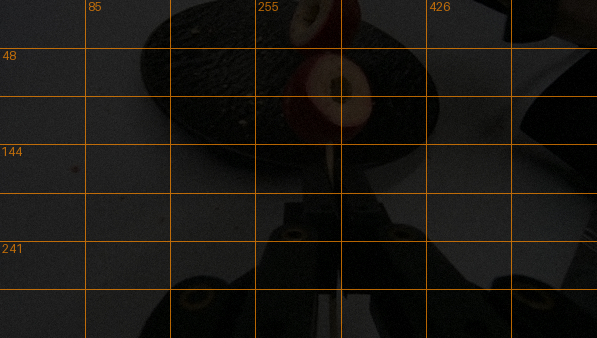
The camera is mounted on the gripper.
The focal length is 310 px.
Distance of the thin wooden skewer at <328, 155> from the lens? about 99 millimetres
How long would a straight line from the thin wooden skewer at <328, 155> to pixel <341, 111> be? about 15 millimetres
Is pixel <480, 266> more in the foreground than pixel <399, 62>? yes
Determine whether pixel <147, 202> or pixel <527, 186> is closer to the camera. pixel <147, 202>
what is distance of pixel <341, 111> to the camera about 92 millimetres
